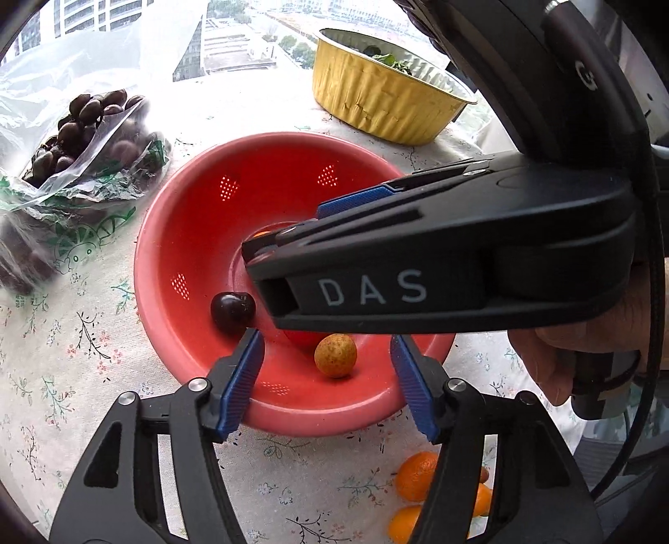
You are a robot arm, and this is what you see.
[INFO] closer one (the spot at pixel (203,383), the spot at pixel (324,419)): the spot at pixel (203,383)
[INFO] the spot at pixel (339,125) depth value: 28.8 cm
[INFO] estimated depth of the red colander bowl at pixel (188,234): 14.4 cm
[INFO] the small tan fruit at pixel (335,355) camera range: 13.5 cm
[INFO] depth to the spot at pixel (434,427): 6.2 cm
[INFO] the spot at pixel (443,161) depth (from camera): 32.0 cm
